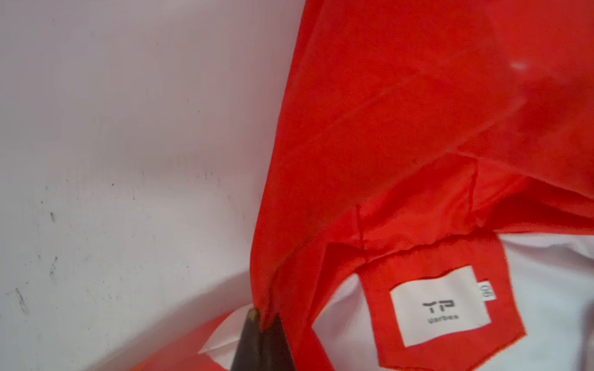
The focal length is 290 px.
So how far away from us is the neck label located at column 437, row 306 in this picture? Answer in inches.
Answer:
Roughly 7.0 in.
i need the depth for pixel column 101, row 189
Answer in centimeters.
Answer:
Roughly 17.0 cm.
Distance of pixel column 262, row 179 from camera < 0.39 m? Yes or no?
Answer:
Yes.
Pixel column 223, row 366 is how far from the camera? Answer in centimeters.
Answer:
Roughly 15.4 cm.
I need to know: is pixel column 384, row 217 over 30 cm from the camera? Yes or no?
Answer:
No.
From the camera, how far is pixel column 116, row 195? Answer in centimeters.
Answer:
Roughly 17.0 cm.
